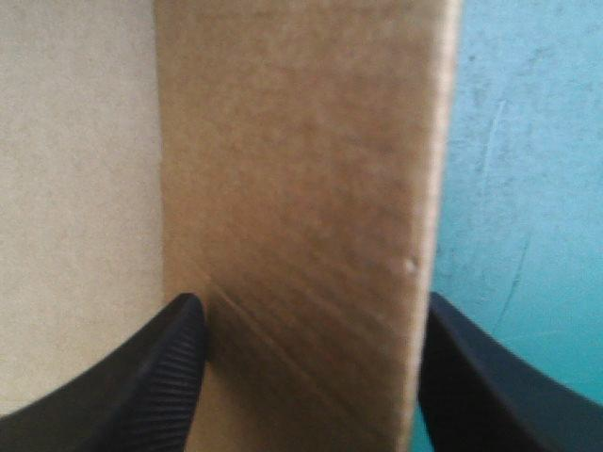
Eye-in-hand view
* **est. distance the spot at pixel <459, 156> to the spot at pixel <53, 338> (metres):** 0.171
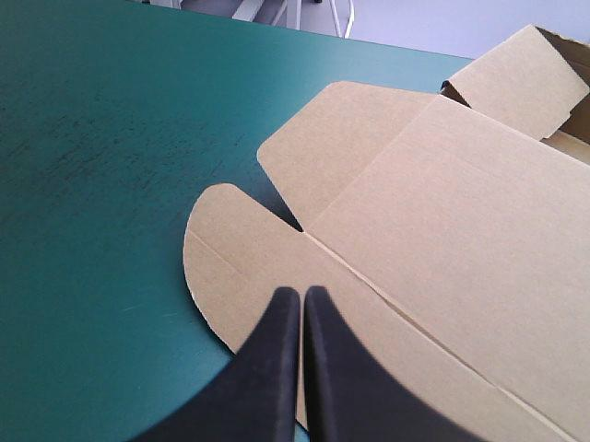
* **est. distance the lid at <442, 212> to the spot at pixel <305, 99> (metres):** 0.282
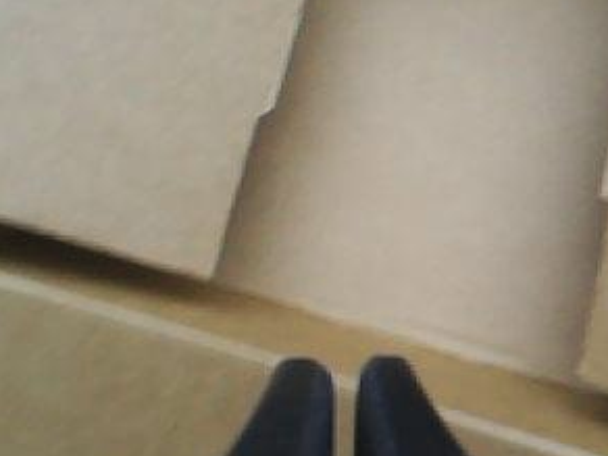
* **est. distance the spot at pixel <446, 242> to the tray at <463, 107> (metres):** 0.052
